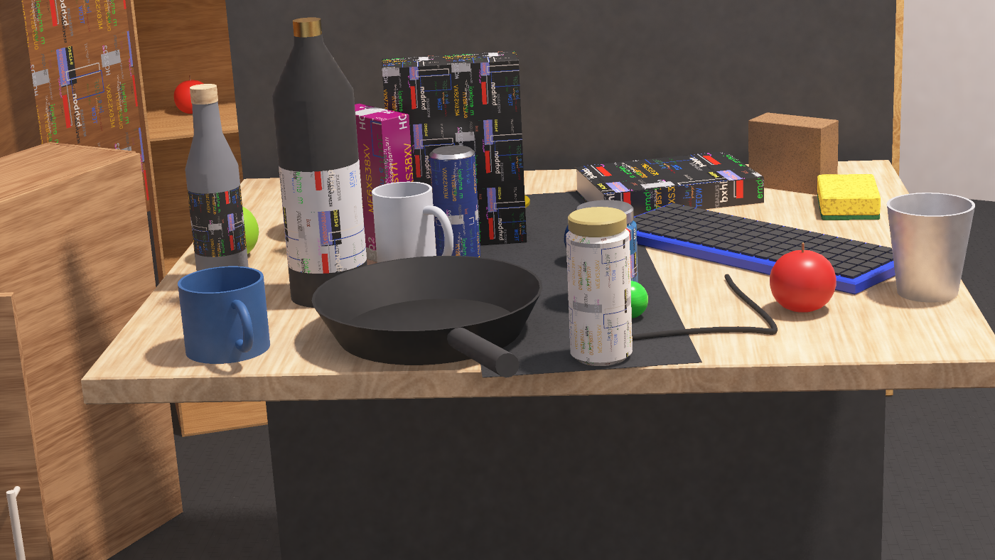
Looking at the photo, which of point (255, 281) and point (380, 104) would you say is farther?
point (380, 104)

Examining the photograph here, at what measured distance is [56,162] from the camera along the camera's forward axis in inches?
107.59

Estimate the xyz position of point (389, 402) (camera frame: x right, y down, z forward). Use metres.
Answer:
(-0.165, 0.186, 2.530)

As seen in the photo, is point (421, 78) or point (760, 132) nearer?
point (421, 78)

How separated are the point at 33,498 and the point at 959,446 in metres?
1.723

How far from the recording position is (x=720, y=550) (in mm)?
2571

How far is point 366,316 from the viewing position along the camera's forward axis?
70.42 inches

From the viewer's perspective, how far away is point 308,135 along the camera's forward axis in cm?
177.4

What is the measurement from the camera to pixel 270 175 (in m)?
2.428

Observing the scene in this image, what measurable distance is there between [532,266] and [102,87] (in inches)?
118.62

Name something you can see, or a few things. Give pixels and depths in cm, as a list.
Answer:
- bottle [214,187]: 187.6 cm
- sponge [848,197]: 204.4 cm

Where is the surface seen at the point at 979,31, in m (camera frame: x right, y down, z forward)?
(1.289, -0.664, 4.453)

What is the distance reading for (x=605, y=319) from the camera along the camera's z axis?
1.608 m

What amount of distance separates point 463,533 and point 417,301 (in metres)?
0.851

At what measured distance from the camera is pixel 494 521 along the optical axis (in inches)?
101.65

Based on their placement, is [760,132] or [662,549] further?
[662,549]

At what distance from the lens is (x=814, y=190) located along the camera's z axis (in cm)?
216.5

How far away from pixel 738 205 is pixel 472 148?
0.375 meters
